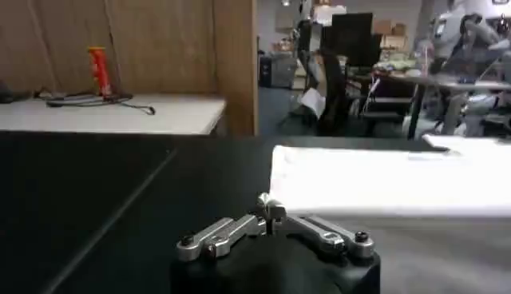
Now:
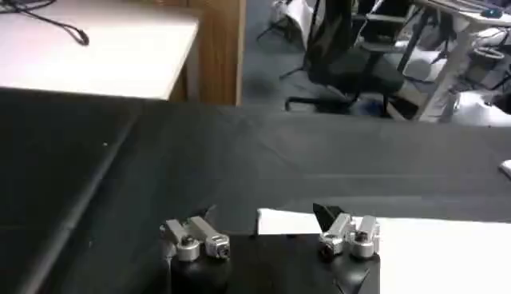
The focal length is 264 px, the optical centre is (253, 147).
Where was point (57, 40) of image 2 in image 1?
[135, 114]
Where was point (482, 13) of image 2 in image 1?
[459, 82]
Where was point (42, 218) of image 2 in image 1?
[140, 174]
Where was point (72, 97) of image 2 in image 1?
[148, 134]
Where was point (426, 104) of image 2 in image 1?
hidden
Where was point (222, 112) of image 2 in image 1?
[239, 137]
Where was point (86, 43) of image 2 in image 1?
[153, 114]
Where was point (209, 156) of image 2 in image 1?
[230, 154]
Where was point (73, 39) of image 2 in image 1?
[144, 113]
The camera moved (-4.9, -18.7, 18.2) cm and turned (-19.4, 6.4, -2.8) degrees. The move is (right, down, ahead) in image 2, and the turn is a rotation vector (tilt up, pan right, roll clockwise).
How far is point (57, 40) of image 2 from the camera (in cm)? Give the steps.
In image 1: (135, 114)
Lens distortion: small
With the camera's turn undone = (135, 114) rotated by (19.4, -6.4, 2.8) degrees = (85, 2)
Shift in y = 2 − 40 = -38 px
Pixels from centre = 2 − 147 = -145 px
Depth = (focal length × move down − pixels from centre × move ahead) / shift = (264 × (-18.7) − (-145) × 18.2) / (-38) = (-4936.8 − (-2639)) / (-38) = -2297.8 / (-38) = 60.5 cm
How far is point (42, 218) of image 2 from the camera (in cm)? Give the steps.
In image 1: (140, 174)
Lens distortion: small
With the camera's turn undone = (140, 174) rotated by (19.4, -6.4, 2.8) degrees = (100, 75)
Shift in y = 75 − 218 = -143 px
Pixels from centre = 75 − 147 = -72 px
Depth = (focal length × move down − pixels from centre × move ahead) / shift = (264 × (-18.7) − (-72) × 18.2) / (-143) = (-4936.8 − (-1310.4)) / (-143) = -3626.4 / (-143) = 25.4 cm
